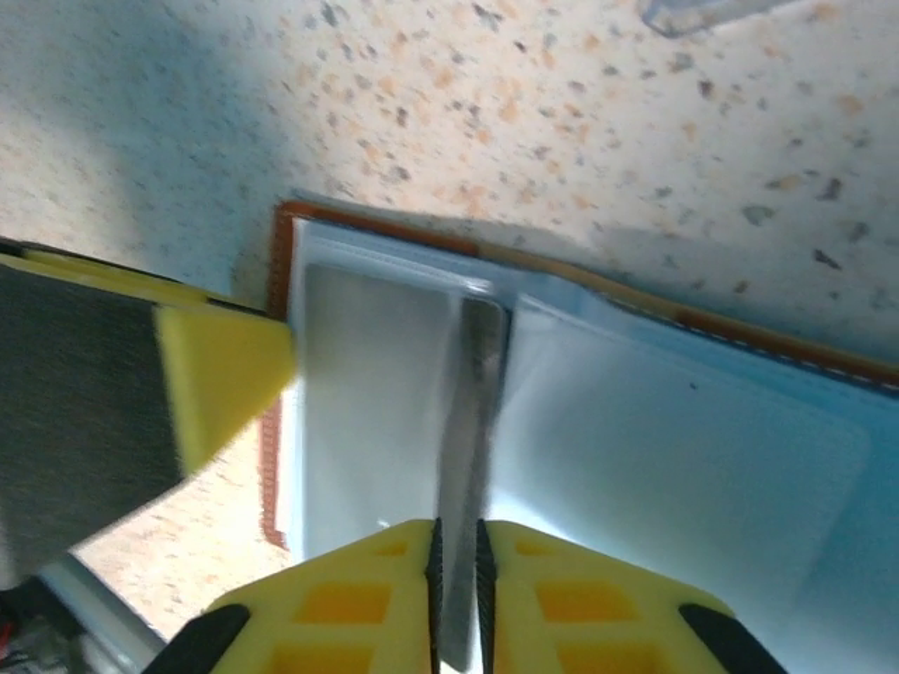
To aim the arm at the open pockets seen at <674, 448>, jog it 1.4 inches to the right and 0.6 inches up.
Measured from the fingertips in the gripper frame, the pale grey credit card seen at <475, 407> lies 0.1 inches to the right, 0.3 inches up and 1.2 inches forward.
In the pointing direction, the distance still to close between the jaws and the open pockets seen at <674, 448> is 0.3 inches.
